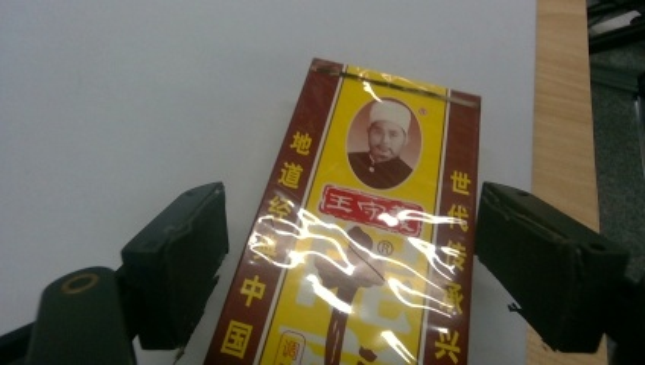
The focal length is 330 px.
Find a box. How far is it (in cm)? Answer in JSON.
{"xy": [350, 291], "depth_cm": 8.2}
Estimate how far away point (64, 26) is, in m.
0.15
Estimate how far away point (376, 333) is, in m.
0.08
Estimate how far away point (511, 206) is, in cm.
7.8
